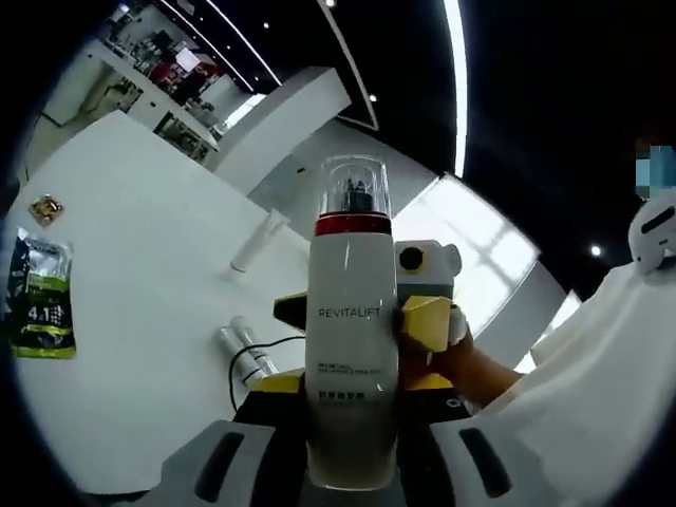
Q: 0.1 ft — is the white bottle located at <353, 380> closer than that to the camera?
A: no
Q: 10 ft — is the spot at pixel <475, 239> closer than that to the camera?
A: yes
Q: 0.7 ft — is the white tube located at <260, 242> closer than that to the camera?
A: no
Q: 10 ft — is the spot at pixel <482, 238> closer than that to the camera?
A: yes
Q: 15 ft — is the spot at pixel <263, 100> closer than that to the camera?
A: yes
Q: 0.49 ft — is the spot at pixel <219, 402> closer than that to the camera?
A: no
